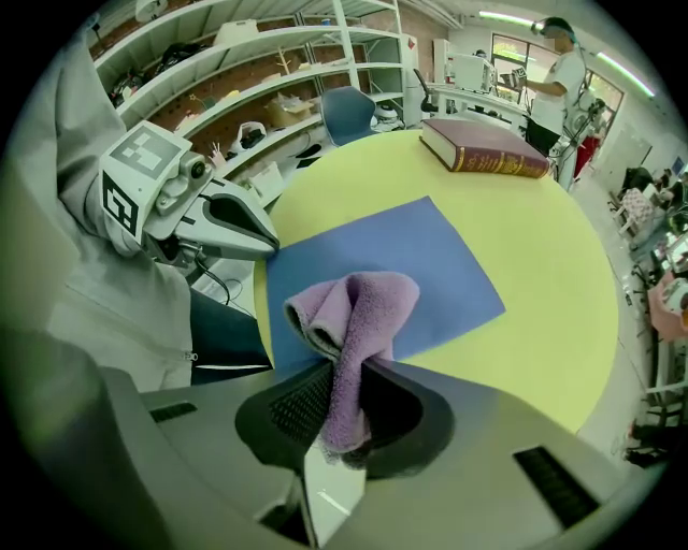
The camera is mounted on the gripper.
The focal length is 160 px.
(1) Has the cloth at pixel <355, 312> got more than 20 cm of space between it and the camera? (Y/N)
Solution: N.
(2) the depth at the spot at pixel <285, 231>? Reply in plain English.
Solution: From where the picture was taken, the spot at pixel <285, 231> is about 21.1 cm away.
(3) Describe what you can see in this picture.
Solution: A gripper holds a purple cloth over a round yellow table with a blue sheet and a thick dark red book on it, while another gripper, shelves and people are visible around a workroom.
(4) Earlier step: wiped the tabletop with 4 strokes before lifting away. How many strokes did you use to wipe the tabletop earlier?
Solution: 4 strokes
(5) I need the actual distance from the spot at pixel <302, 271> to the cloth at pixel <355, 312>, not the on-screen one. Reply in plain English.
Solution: The Euclidean distance from the spot at pixel <302, 271> to the cloth at pixel <355, 312> measures 8.9 cm.
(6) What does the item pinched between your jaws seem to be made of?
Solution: Soft, fuzzy towel fabric
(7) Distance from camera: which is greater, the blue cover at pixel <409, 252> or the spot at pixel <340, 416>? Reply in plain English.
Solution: For the blue cover at pixel <409, 252> versus the spot at pixel <340, 416>, the deeper object is the blue cover at pixel <409, 252>.
